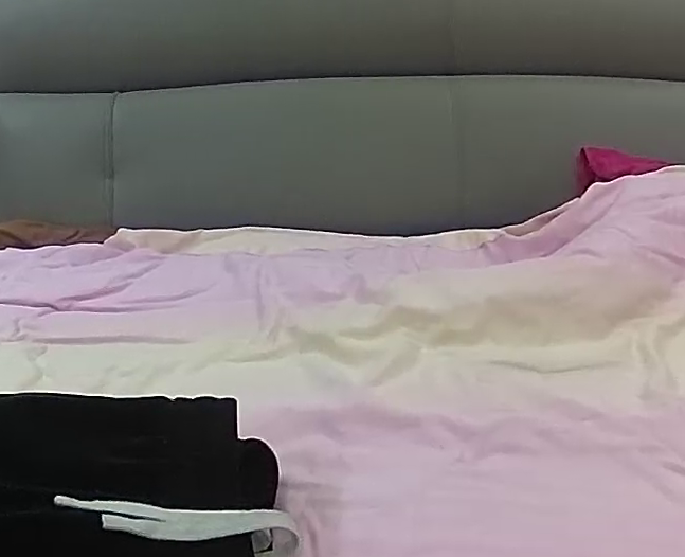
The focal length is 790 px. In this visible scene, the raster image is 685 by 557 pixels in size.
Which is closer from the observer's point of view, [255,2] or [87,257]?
[87,257]

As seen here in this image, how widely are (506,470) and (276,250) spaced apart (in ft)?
2.064

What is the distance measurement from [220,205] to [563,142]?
591 mm

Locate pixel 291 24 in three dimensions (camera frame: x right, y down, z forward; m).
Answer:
(-0.078, -0.450, 1.354)

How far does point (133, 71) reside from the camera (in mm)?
1377

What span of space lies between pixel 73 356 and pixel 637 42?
3.581 feet

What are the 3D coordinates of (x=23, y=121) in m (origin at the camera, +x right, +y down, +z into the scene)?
(-0.585, -0.311, 1.389)

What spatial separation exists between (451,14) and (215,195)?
523mm

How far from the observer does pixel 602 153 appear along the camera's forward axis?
126.1 cm

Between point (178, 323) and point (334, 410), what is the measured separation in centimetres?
28.6

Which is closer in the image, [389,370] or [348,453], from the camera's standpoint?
[348,453]

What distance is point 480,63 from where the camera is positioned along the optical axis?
52.80 inches

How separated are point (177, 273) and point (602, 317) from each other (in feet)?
1.769

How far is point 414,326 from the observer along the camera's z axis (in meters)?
0.802

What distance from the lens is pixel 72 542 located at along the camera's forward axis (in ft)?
1.390

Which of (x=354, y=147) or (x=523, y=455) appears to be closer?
(x=523, y=455)

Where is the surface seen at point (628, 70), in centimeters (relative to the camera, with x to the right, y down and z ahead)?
(51.7, -38.1, 132.6)

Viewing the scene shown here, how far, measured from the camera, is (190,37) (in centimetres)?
136.3

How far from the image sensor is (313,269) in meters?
0.997

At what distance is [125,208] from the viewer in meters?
1.343

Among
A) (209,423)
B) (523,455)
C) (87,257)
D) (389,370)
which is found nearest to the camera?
(209,423)

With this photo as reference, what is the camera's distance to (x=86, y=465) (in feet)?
1.621

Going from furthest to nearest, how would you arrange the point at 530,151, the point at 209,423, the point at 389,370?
the point at 530,151 → the point at 389,370 → the point at 209,423
